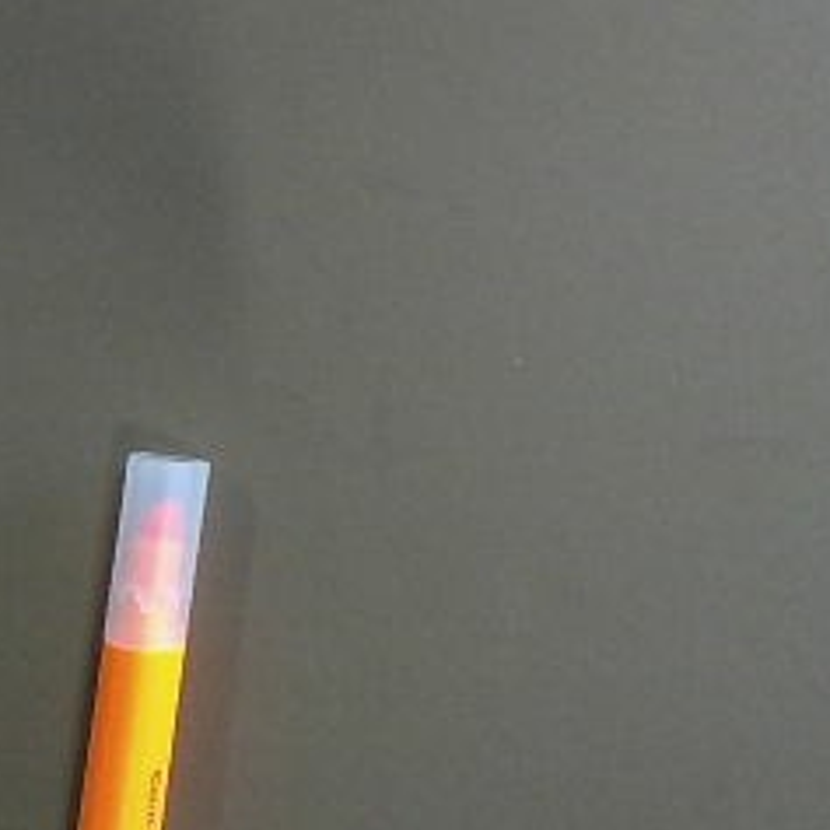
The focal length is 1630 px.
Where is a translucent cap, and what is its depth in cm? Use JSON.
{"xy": [162, 499], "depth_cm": 31.3}
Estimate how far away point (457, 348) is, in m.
0.326
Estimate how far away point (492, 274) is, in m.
0.328
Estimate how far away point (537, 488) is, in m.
0.326
